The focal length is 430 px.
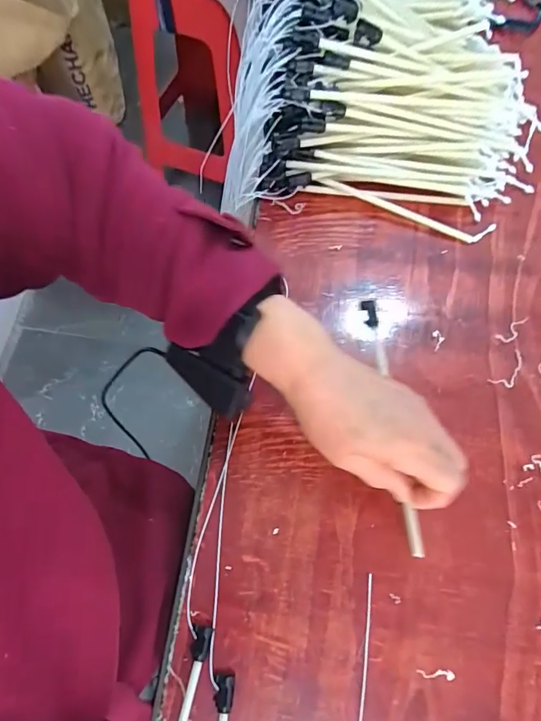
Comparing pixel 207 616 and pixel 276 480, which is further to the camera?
pixel 276 480

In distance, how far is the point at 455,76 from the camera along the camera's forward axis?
475mm

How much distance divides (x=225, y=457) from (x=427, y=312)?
23.2 centimetres

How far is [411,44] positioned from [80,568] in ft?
1.696

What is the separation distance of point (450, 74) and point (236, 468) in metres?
0.412

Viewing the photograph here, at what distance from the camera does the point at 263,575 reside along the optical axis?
0.299 metres

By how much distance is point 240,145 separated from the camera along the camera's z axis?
51.8 cm

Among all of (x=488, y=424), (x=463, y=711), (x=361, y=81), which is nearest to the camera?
(x=463, y=711)

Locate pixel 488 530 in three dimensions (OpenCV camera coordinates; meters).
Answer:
(0.171, 0.138, 0.322)

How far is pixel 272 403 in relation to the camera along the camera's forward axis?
37.3cm

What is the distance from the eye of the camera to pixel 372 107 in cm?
47.1

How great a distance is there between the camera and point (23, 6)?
3.190 ft

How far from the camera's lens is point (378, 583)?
29.8 cm

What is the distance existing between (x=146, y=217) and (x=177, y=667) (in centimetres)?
30.2

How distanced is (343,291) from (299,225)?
88 mm

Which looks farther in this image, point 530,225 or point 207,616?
point 530,225

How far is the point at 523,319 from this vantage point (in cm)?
42.4

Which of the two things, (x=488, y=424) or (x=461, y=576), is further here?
(x=488, y=424)

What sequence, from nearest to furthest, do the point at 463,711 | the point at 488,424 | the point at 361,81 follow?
the point at 463,711 → the point at 488,424 → the point at 361,81

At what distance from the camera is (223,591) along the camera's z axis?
0.957 feet

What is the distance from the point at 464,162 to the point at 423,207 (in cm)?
5.0

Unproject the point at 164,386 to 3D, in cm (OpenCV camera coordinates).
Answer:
(-26.6, 8.8, 108.2)

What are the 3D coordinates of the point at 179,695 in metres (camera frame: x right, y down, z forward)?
(-0.064, 0.236, 0.253)
